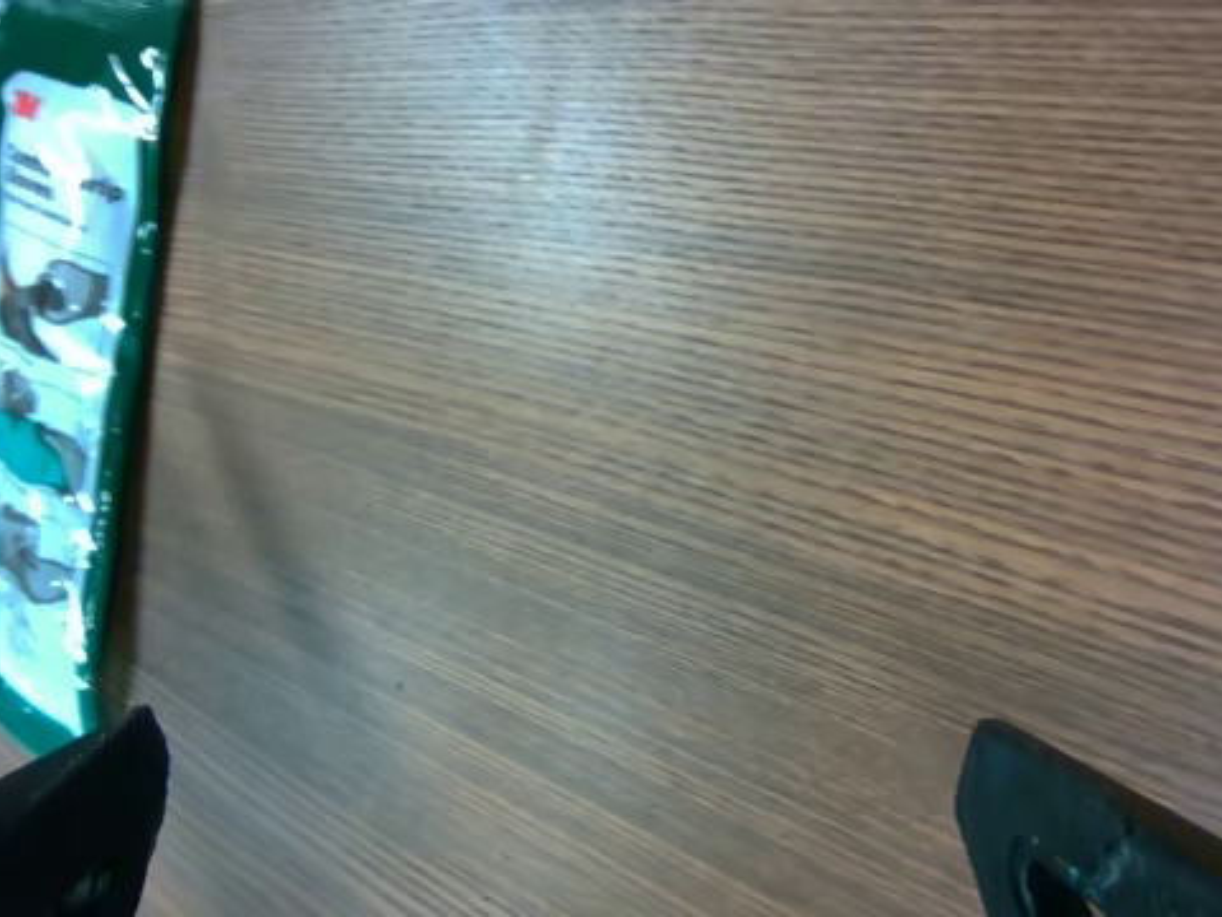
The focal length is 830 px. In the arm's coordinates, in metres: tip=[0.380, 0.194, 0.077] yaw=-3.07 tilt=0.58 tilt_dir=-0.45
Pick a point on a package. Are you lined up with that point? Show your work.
Package: pixel (52, 64)
Going straight down, the gripper lands at: (778, 569)
Error right in the picture ≈ -0.227 m
Error up in the picture ≈ 0.130 m
Picture right, in the arm's axes = (cos(yaw), sin(yaw)) = (cos(-3.07), sin(-3.07)) = (-0.997, -0.072)
Picture up, in the arm's axes = (-sin(yaw), cos(yaw)) = (0.072, -0.997)
Move = error right * picture right + error up * picture up = -0.227 * (-0.997, -0.072) + 0.130 * (0.072, -0.997) = (0.236, -0.113) m
Goal = tip + move = (0.380, 0.194) + (0.236, -0.113) = (0.616, 0.081) m
Distance to move = sqrt(0.236^2 + (-0.113)^2) = 0.262 m
Lined up (within 0.02 m)? 0.262 >= 0.02, so no
